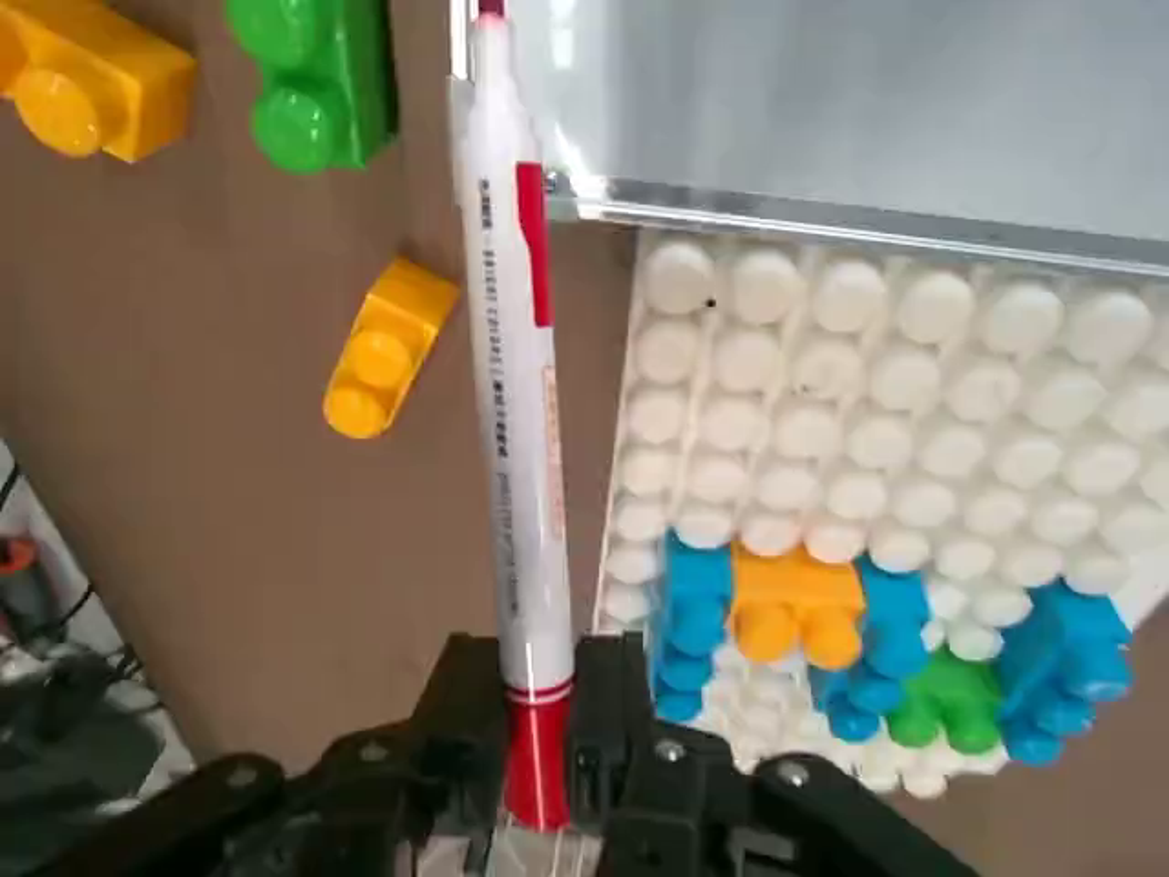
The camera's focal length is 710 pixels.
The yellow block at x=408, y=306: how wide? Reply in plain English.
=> Probably around 0.030 m.
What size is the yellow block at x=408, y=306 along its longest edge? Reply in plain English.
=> Somewhere around 0.077 m.
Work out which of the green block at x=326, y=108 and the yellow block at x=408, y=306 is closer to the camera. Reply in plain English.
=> The green block is in front.
